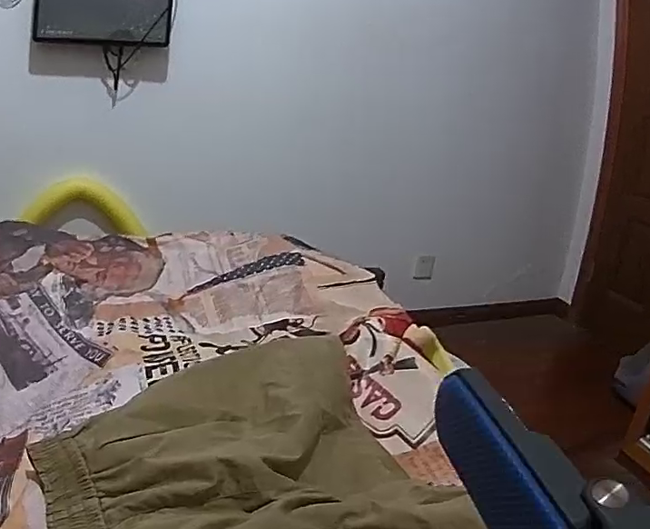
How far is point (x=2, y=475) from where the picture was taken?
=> approx. 0.485 m
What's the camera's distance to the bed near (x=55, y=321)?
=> approx. 0.754 m
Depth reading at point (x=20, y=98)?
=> approx. 1.394 m
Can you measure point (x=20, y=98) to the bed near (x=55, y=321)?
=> approx. 0.982 m
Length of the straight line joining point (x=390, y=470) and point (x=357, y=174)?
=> approx. 1.443 m
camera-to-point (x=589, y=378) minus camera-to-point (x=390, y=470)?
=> approx. 1.417 m
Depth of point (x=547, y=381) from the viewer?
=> approx. 1.951 m
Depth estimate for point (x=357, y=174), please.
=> approx. 1.914 m
